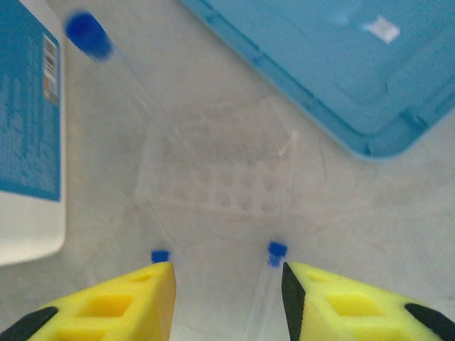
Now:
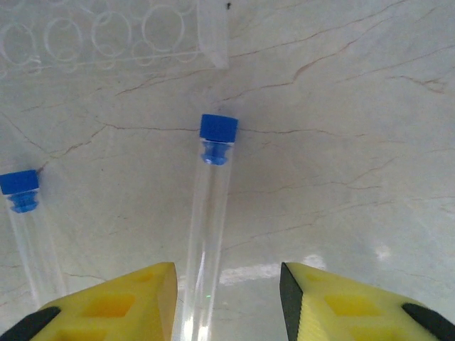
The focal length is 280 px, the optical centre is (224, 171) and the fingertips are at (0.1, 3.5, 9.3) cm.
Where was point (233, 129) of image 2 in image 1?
[284, 251]
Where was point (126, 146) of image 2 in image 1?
[223, 249]
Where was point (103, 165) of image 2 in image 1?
[207, 256]
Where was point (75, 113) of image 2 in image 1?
[199, 226]
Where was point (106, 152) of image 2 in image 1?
[211, 249]
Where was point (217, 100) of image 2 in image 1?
[277, 234]
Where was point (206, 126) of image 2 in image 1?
[272, 248]
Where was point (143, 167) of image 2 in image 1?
[231, 262]
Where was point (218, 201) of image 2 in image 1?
[271, 288]
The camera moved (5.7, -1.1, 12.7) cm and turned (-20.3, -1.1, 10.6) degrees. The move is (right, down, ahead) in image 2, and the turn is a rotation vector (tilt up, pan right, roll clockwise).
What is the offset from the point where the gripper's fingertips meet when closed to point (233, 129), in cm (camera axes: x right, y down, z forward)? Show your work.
In image 1: (284, 251)
Lens distortion: small
Corrected for the turn = (284, 251) rotated by (20.3, 1.1, -10.6) degrees = (292, 138)
Parallax in x = 292 - 233 = 59 px
Pixels from centre = 292 - 224 = 68 px
Depth = (focal length · move right - pixels from centre · move ahead) / parallax = (280 · 5.7 - 68 · 12.7) / 59 = (1596 - 863.6) / 59 = 732.4 / 59 = 12.4 cm
Right of the camera = (x - centre x) · depth / focal length = (233 - 224) · 12.4 / 280 = 0.4 cm
Down from the camera = (y - centre y) · depth / focal length = (129 - 171) · 12.4 / 280 = -1.9 cm
Offset = (right, down, depth) - fingertips = (0.4, -1.9, 12.4) - (0.1, 3.5, 9.3) = (0.3, -5.4, 3.1) cm
If I closed now, would that point be between the fingertips? no
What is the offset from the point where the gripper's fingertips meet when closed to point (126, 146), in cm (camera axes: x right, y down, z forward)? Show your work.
In image 1: (223, 249)
Lens distortion: small
Corrected for the turn = (223, 249) rotated by (20.3, 1.1, -10.6) degrees = (233, 147)
Parallax in x = 233 - 126 = 107 px
Pixels from centre = 233 - 224 = 9 px
Depth = (focal length · move right - pixels from centre · move ahead) / parallax = (280 · 5.7 - 9 · 12.7) / 107 = (1596 - 114.3) / 107 = 1481.7 / 107 = 13.8 cm
Right of the camera = (x - centre x) · depth / focal length = (126 - 224) · 13.8 / 280 = -4.8 cm
Down from the camera = (y - centre y) · depth / focal length = (146 - 171) · 13.8 / 280 = -1.2 cm
Offset = (right, down, depth) - fingertips = (-4.8, -1.2, 13.8) - (0.1, 3.5, 9.3) = (-4.9, -4.7, 4.5) cm
If I closed now, would that point be between the fingertips? no
